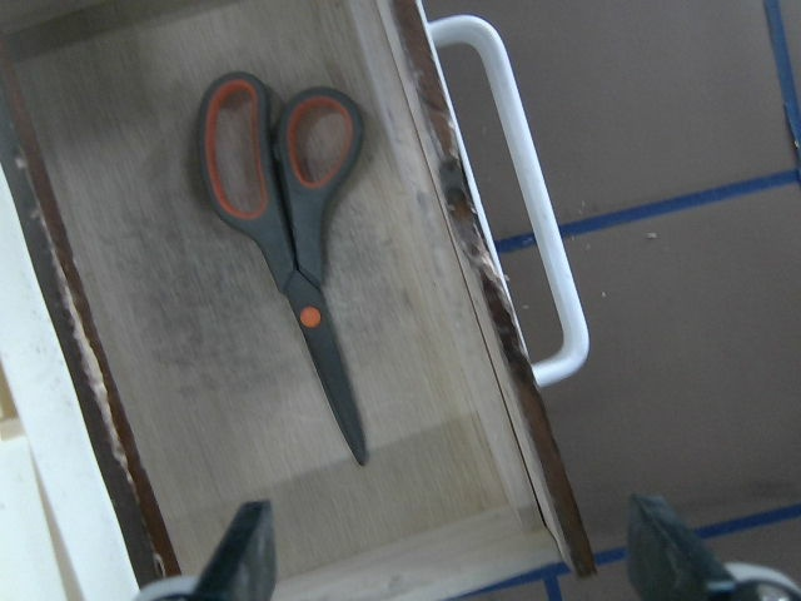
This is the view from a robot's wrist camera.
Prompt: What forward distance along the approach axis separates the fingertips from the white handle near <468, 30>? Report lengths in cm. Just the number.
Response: 10.2

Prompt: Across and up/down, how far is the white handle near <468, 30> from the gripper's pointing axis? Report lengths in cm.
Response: right 1.5; up 16.3

